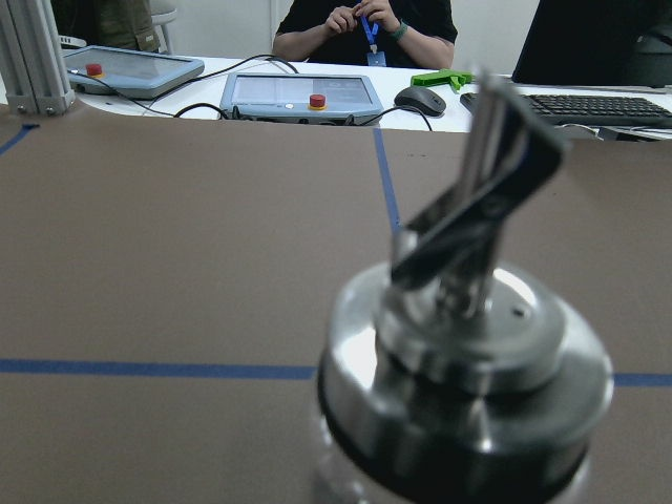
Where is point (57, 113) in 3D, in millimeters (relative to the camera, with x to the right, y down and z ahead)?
(-330, -161, 570)

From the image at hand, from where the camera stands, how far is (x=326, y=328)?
1.056 feet

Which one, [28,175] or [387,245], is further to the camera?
[28,175]

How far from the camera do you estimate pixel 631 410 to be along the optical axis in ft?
0.93

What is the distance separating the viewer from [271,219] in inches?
16.82

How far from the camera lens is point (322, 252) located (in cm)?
39.2

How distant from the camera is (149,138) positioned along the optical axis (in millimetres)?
552

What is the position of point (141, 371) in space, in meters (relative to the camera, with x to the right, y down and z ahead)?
(-0.114, 0.070, 0.283)

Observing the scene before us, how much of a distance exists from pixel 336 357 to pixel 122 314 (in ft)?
0.61

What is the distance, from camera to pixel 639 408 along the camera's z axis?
28.5 centimetres

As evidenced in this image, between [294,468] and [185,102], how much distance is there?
2.782ft

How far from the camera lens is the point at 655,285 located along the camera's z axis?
386 millimetres

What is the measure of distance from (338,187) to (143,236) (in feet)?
0.62

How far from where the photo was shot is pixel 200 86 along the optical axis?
1.02 m

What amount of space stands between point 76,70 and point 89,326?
843 mm

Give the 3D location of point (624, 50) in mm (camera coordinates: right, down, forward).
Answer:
(424, -295, 715)

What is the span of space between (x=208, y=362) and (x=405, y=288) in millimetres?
159

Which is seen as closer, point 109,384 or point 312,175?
point 109,384

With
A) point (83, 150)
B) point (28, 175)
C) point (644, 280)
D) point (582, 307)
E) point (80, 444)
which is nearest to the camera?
point (80, 444)

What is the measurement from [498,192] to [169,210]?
13.49 inches

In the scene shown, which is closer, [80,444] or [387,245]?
[80,444]

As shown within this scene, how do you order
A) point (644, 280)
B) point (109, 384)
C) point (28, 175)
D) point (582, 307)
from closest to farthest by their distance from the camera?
point (109, 384), point (582, 307), point (644, 280), point (28, 175)

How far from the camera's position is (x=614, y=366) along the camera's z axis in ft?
1.02
